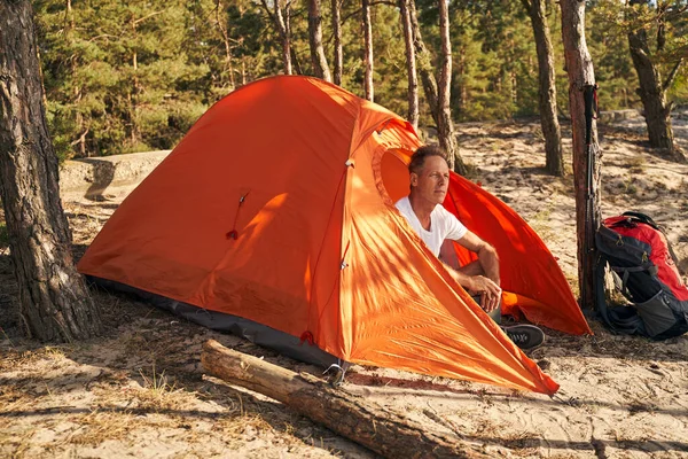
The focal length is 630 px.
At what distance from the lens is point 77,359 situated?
14.3ft

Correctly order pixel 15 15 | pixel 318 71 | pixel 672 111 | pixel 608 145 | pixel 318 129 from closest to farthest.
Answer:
pixel 15 15 → pixel 318 129 → pixel 318 71 → pixel 608 145 → pixel 672 111

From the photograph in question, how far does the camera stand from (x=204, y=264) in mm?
5250

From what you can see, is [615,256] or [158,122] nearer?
[615,256]

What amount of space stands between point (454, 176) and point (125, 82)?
13.8 metres

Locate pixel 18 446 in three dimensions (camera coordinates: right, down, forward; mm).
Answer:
(-1662, 1111, 3236)

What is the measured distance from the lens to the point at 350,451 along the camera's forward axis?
3504mm

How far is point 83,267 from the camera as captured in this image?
578cm

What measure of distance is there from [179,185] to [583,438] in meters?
3.87

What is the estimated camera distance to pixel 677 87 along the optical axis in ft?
36.9

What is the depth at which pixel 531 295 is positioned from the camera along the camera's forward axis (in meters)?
5.77

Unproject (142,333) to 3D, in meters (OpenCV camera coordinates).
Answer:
(-1.59, 0.82, 5.00)

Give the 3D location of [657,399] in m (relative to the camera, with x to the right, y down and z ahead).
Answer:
(2.14, 1.16, 4.31)

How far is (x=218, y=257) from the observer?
5.20 m

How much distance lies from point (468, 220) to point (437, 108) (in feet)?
15.2

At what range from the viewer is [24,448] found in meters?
3.23

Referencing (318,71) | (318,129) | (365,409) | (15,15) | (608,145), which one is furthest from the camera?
(608,145)

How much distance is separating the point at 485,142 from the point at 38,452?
35.5ft

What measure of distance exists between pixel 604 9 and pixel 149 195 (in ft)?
22.6

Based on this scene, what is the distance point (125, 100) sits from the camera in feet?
58.2

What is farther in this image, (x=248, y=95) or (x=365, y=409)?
(x=248, y=95)

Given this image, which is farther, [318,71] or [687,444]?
[318,71]

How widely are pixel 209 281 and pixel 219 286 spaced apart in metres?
0.11
